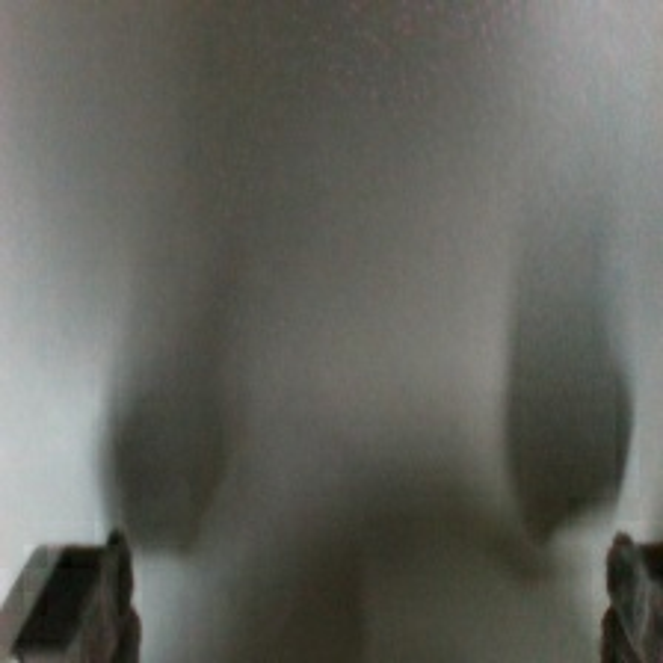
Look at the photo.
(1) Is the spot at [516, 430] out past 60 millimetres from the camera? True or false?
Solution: true
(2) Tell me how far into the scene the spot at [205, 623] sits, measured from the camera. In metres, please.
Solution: I'd say 0.094 metres.
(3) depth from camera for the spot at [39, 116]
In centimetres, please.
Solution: The camera is 7.1 centimetres from the spot at [39, 116].
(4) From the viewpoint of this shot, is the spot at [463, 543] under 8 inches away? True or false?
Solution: true
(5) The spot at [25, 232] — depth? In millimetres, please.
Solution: Close to 75 millimetres.
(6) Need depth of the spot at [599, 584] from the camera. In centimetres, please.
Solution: Approximately 9.4 centimetres.
